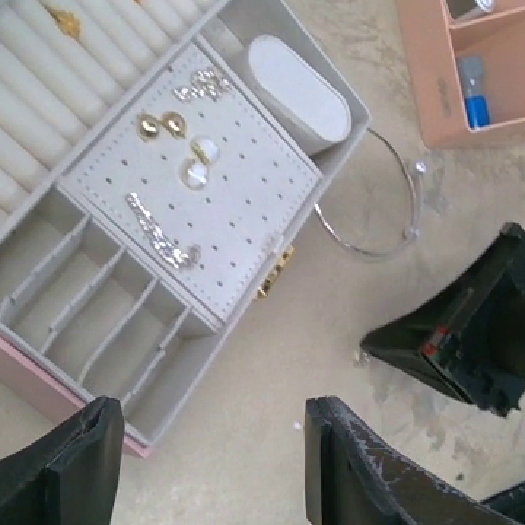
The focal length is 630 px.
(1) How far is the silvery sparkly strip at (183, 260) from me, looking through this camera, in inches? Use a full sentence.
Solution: The silvery sparkly strip at (183, 260) lies at roughly 11.2 inches from the camera.
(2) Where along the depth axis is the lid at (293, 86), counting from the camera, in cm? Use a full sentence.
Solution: From the viewpoint of this photo, the lid at (293, 86) is 32.4 centimeters away.
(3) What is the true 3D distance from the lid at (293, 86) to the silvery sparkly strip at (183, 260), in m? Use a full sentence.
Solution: Measured in 3D, the distance from the lid at (293, 86) to the silvery sparkly strip at (183, 260) is 0.114 meters.
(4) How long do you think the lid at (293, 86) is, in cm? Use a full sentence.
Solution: The overall length of the lid at (293, 86) works out to 7.0 centimeters.
